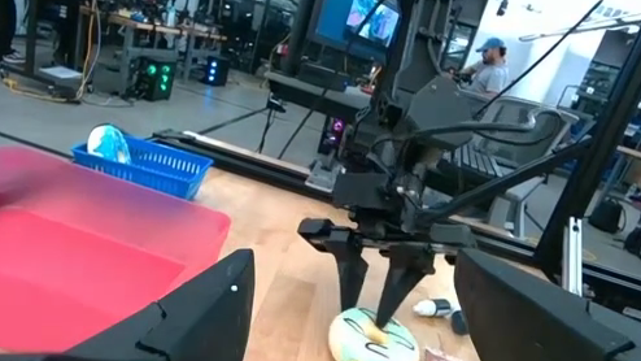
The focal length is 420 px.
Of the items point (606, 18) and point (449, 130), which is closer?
point (449, 130)

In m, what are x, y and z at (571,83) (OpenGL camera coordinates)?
(2.102, 0.808, -3.546)

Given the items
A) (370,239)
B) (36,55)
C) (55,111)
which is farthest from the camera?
(36,55)

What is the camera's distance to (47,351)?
0.897ft

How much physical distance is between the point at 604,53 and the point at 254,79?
332.9 centimetres

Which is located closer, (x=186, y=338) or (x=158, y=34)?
(x=186, y=338)

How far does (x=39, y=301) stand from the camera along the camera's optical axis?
255mm

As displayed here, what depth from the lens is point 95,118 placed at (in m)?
3.58

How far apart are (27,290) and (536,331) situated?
11.26 inches

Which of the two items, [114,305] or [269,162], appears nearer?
[114,305]

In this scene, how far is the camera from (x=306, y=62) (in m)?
1.22

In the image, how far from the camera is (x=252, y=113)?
14.781 feet

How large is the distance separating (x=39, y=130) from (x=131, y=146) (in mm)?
2999

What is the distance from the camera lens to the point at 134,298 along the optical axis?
366 millimetres

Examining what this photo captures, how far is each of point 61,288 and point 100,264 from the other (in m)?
0.05

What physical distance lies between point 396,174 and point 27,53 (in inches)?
183.75

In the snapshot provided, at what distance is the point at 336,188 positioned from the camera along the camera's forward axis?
39.5 centimetres

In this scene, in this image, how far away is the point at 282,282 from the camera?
0.46 metres

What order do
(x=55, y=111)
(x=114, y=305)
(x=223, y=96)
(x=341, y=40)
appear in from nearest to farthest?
(x=114, y=305) → (x=341, y=40) → (x=55, y=111) → (x=223, y=96)

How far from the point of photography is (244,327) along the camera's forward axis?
0.312 feet

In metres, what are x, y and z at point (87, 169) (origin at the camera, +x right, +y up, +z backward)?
(-0.242, 0.011, -0.432)

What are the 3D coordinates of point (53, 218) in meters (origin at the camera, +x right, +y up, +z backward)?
(-0.287, -0.041, -0.445)

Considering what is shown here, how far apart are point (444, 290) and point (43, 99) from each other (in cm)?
420.0
